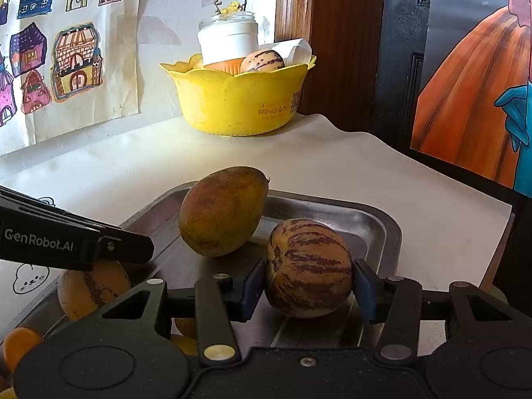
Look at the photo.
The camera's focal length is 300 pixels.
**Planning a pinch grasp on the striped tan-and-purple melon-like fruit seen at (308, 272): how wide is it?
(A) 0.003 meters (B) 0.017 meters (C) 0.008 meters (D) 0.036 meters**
(D)

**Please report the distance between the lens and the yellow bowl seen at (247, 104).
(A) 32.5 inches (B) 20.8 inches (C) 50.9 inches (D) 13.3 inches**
(D)

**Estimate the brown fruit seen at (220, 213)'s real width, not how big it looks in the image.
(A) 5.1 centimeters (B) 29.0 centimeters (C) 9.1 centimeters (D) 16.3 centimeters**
(A)

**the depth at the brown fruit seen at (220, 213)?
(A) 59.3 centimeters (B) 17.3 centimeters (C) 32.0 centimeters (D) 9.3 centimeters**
(B)

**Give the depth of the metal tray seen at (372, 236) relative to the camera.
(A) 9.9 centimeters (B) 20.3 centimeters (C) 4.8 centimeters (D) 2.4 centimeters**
(B)

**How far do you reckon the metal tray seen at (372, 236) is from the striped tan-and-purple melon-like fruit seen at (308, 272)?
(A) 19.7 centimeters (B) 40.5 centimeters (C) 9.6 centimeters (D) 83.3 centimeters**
(C)

